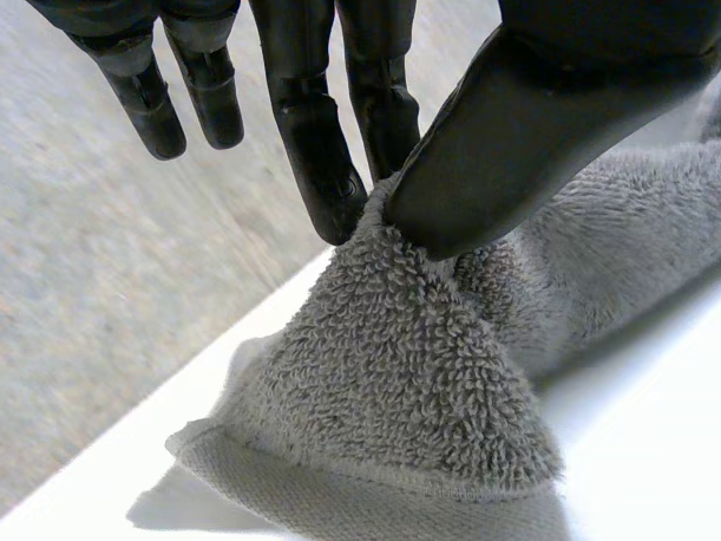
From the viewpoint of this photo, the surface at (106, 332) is 23 in away.
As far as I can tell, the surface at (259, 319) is 24 in from the camera.
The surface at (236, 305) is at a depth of 26 in.
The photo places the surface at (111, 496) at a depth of 15 in.
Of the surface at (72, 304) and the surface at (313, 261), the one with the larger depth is the surface at (313, 261).
